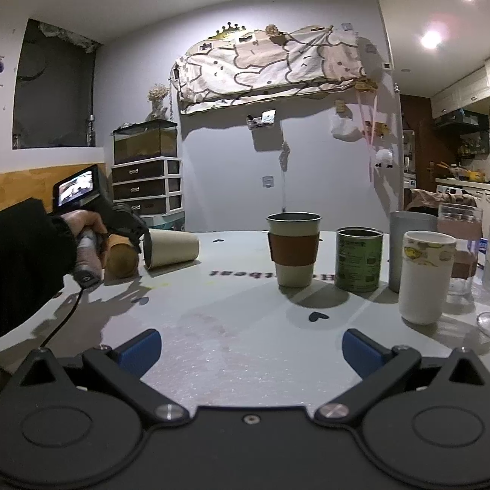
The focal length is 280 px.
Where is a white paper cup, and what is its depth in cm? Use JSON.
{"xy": [293, 232], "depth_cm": 38.0}
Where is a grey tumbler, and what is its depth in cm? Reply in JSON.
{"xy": [403, 222], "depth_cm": 33.3}
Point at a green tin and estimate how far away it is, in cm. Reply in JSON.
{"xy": [357, 245], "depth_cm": 36.7}
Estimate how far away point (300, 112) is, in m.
1.195
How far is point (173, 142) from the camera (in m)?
1.326
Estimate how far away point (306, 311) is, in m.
0.343
